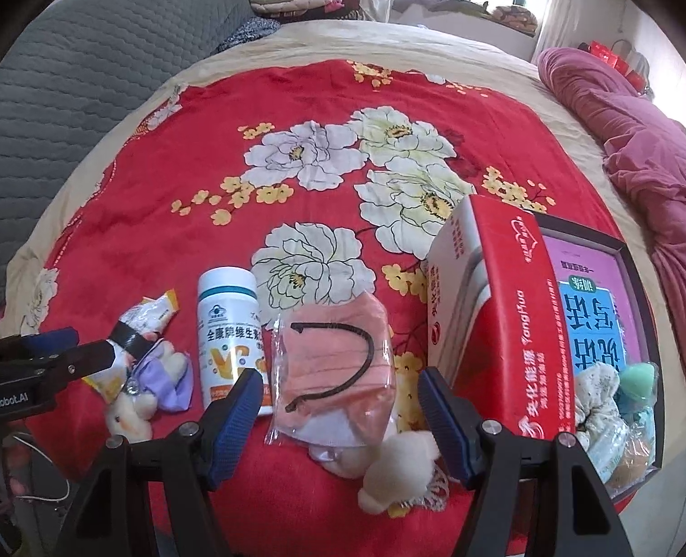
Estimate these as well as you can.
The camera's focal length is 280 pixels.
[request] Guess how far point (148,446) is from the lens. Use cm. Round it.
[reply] 6 cm
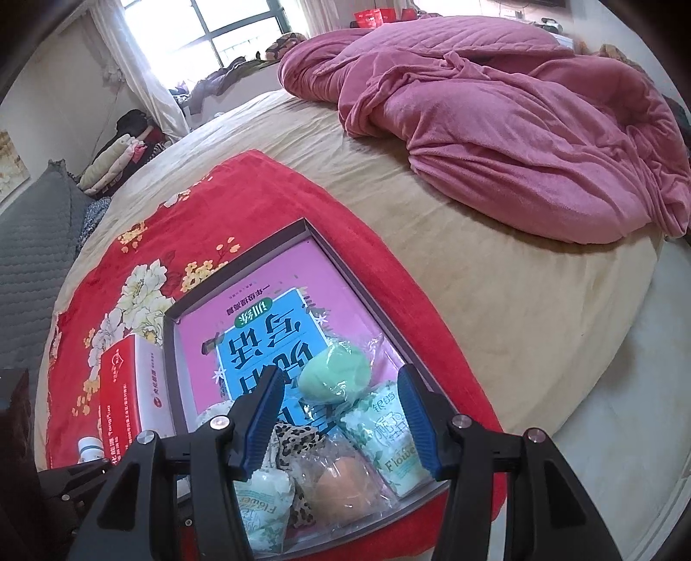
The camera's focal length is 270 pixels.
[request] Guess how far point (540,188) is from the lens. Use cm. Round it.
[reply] 21 cm
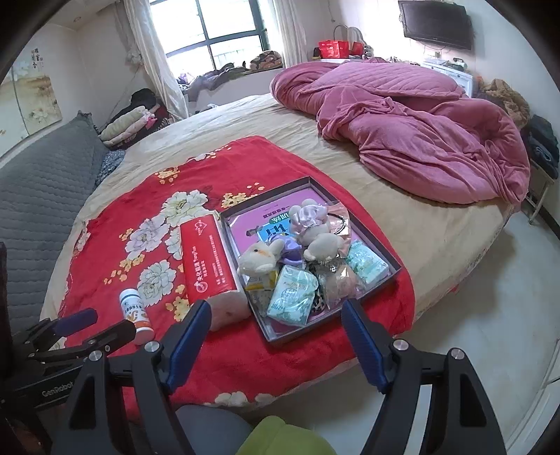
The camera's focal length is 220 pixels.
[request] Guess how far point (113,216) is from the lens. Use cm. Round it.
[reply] 62 cm
